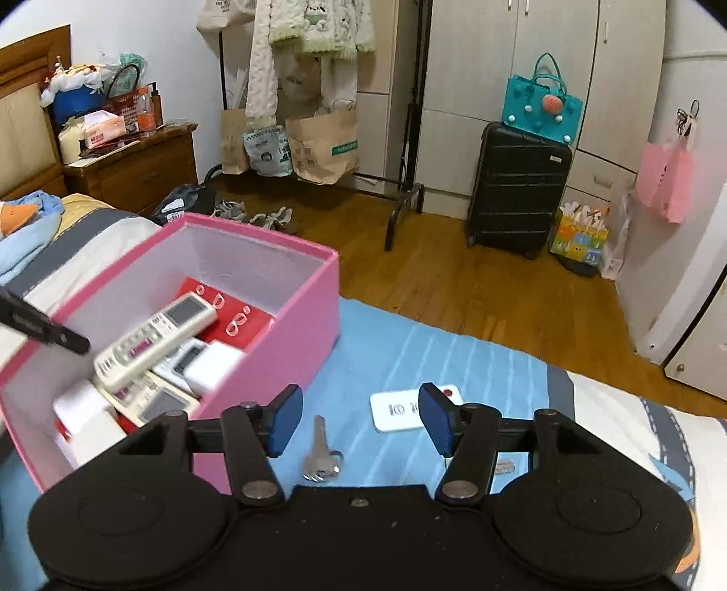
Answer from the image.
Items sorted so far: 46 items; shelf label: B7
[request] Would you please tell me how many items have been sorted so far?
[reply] 46 items
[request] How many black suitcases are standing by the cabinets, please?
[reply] There is one black suitcase.
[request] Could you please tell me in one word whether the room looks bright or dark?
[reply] Bright
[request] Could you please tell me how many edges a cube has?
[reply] Twelve edges
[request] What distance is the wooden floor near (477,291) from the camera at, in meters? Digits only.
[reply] 1.139
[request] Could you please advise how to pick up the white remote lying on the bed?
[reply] Grip it gently by its sides
